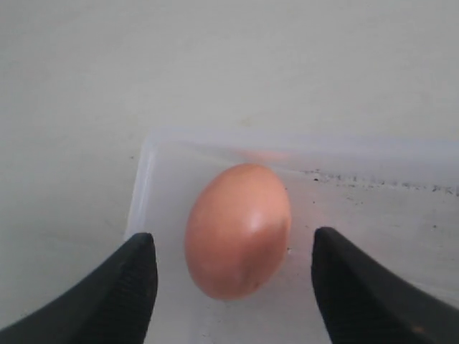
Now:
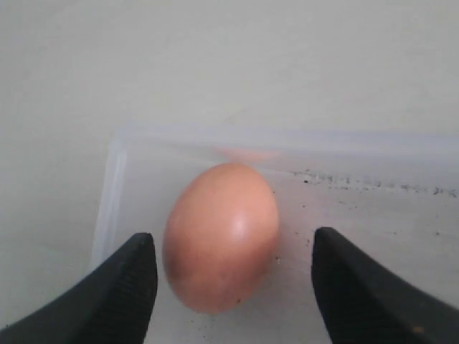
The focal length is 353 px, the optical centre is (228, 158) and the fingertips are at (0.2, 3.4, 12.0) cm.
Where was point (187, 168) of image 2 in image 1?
[209, 167]
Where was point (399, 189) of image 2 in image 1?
[401, 187]
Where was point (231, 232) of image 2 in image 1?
[246, 226]
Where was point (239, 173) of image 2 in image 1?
[255, 172]
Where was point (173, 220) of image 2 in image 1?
[194, 214]
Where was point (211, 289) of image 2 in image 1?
[227, 278]
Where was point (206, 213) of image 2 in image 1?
[224, 209]
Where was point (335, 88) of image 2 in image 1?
[342, 94]
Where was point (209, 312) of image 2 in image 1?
[224, 299]
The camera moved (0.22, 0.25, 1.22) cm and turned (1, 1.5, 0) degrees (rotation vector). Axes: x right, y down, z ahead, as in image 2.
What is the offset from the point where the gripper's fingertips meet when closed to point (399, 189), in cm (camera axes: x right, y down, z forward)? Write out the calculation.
Same point in image 1: (401, 187)
Lens distortion: small
Without the rotation = (401, 187) rotated by (-1, -1.5, 0) degrees = (390, 193)
Disparity in x = 390 - 399 = -9 px, too small to triangulate
Depth ~ 13.0 cm
Right of the camera = (x - centre x) * depth / focal length = (399 - 228) * 13.0 / 353 = 6.3 cm
Down from the camera = (y - centre y) * depth / focal length = (189 - 158) * 13.0 / 353 = 1.1 cm
Offset = (right, down, depth) - fingertips = (6.3, 1.1, 13.0) - (0.2, 3.4, 12.0) = (6.1, -2.3, 1.0) cm
Between the fingers? no
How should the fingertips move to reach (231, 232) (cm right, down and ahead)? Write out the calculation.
Same point in image 1: (246, 226)
Lens distortion: small
Without the rotation = (246, 226) rotated by (-1, -1.5, 0) degrees = (237, 232)
Disparity in x = 237 - 231 = 6 px, too small to triangulate
Depth ~ 11.2 cm
Right of the camera = (x - centre x) * depth / focal length = (231 - 228) * 11.2 / 353 = 0.1 cm
Down from the camera = (y - centre y) * depth / focal length = (232 - 158) * 11.2 / 353 = 2.3 cm
Offset = (right, down, depth) - fingertips = (0.1, 2.3, 11.2) - (0.2, 3.4, 12.0) = (-0.1, -1.1, -0.8) cm
Between the fingers? maybe
